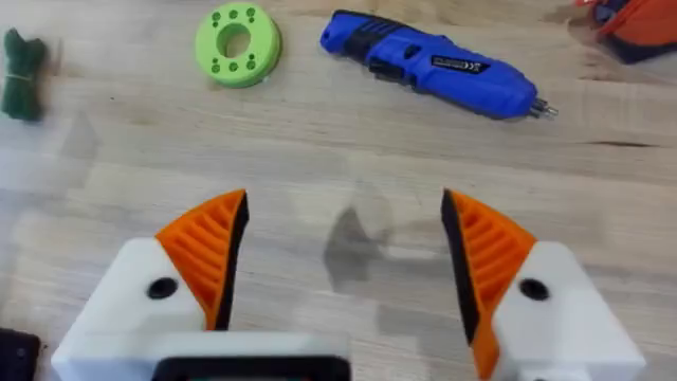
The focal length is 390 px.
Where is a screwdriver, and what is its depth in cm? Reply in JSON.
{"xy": [434, 69], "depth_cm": 34.6}
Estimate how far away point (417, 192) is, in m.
0.377
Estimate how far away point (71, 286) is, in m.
0.420
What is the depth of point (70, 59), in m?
0.449
